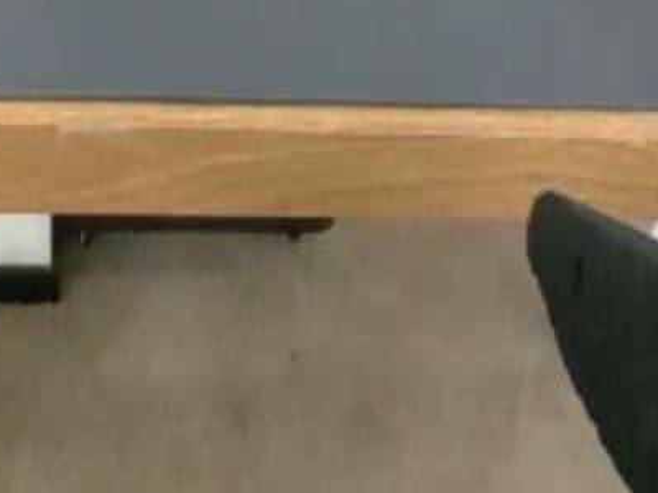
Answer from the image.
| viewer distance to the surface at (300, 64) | 0.209 meters |
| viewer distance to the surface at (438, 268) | 1.320 meters |
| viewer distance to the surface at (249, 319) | 1.158 meters |
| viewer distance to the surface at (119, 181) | 0.194 meters |
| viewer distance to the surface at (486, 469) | 1.101 meters |
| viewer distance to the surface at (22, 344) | 1.032 meters |
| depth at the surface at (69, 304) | 1.095 meters |
